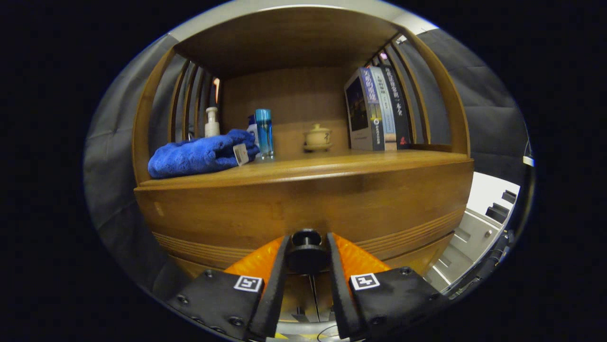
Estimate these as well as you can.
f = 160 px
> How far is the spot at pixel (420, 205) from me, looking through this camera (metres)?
About 0.153m.
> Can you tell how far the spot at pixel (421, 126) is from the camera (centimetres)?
About 25.7cm.
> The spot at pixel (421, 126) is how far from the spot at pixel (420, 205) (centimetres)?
About 22.9cm.
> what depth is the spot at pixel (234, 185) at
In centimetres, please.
About 13.8cm.
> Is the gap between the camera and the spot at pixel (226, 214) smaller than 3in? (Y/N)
N.
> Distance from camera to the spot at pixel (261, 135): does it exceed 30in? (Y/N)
N.
